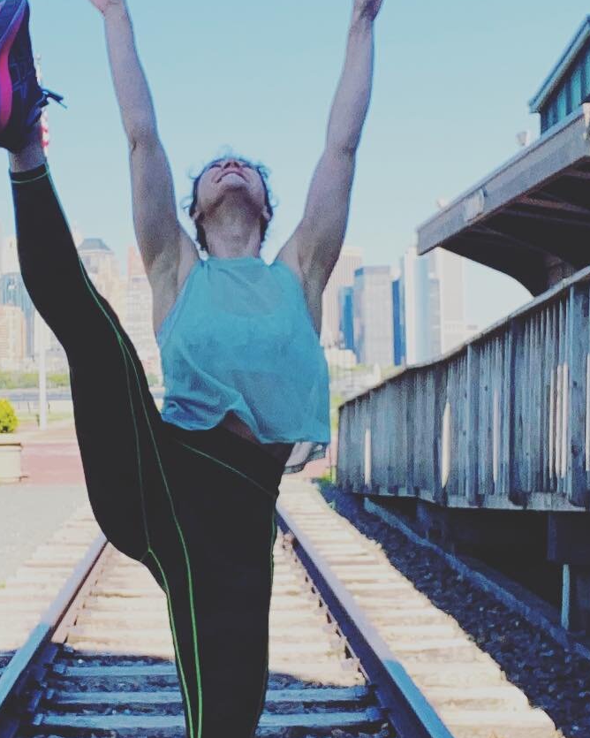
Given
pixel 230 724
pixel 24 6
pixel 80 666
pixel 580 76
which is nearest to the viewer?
pixel 24 6

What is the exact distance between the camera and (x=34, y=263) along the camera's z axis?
85.5 inches

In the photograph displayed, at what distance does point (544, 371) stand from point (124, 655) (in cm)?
311

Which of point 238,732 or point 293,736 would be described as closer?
point 238,732

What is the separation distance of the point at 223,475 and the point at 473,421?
775 cm

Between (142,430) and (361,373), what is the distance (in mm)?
77888

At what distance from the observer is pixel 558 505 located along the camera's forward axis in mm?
7994

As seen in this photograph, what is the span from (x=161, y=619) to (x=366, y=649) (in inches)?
70.2

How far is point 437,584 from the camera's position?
11044 mm

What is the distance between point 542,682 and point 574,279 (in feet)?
7.09

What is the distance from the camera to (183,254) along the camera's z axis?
99.1 inches

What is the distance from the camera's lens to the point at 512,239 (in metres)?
13.3

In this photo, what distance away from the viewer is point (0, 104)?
6.72ft

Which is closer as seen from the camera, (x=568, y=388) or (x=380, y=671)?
(x=380, y=671)

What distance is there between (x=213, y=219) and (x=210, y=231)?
0.08ft

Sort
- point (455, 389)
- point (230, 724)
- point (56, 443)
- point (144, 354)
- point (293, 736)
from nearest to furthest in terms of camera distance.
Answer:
point (230, 724) → point (144, 354) → point (293, 736) → point (455, 389) → point (56, 443)

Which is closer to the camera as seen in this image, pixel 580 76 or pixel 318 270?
pixel 318 270

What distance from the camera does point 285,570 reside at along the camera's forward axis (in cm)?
998

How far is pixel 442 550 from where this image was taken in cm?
1238

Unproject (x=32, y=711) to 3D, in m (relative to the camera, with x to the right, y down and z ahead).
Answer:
(-1.06, 1.38, 5.51)

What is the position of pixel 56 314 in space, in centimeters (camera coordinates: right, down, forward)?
(-39, -9, 221)

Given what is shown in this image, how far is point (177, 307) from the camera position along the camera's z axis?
247 cm

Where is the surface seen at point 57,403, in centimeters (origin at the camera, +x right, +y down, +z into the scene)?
(-1265, 186, 7190)
